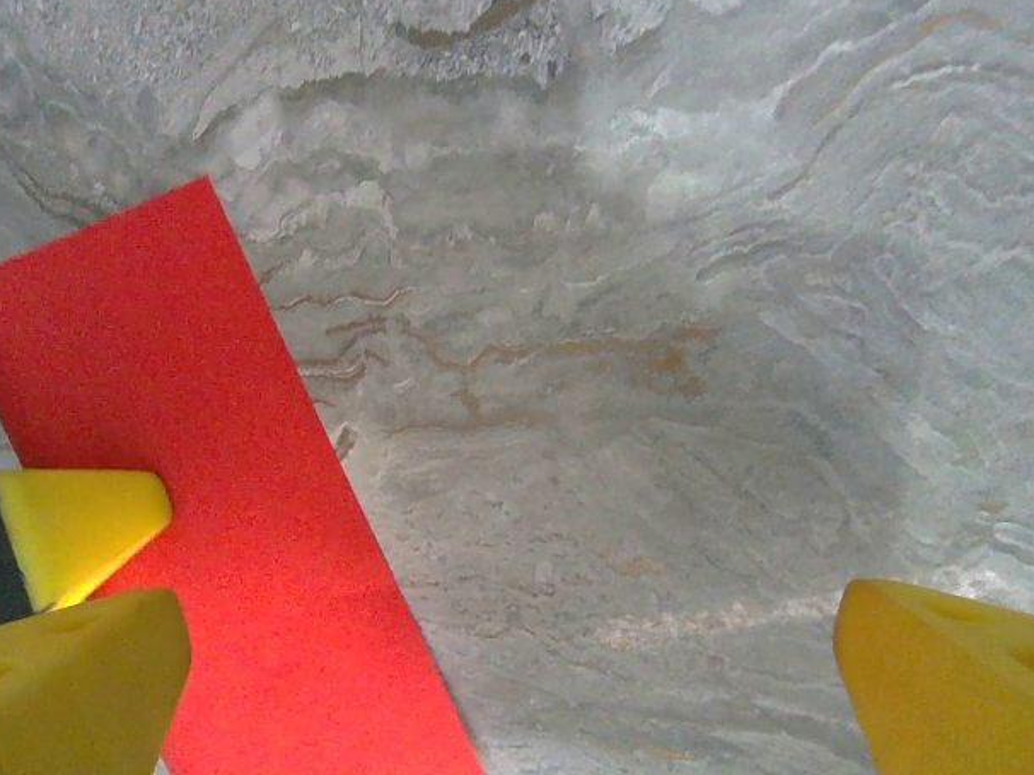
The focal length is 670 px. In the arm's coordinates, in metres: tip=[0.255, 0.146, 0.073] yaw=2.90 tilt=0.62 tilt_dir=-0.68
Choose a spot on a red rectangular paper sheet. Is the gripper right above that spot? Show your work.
Red rectangular paper sheet: at (125, 347)
Spot straight below the gripper: (663, 484)
Error right in the picture ≈ -0.178 m
Error up in the picture ≈ 0.019 m
Picture right, in the arm's axes = (cos(yaw), sin(yaw)) = (cos(2.90), sin(2.90)) = (-0.971, 0.239)
Picture up, in the arm's axes = (-sin(yaw), cos(yaw)) = (-0.239, -0.971)
Move = error right · picture right + error up · picture up = -0.178 · (-0.971, 0.239) + 0.019 · (-0.239, -0.971) = (0.168, -0.061) m
Target = tip + move = (0.255, 0.146) + (0.168, -0.061) = (0.423, 0.085) m
Distance to move = √(0.168² + (-0.061)²) = 0.179 m
Lined up (within 0.02 m)? 0.179 ≥ 0.02, so no
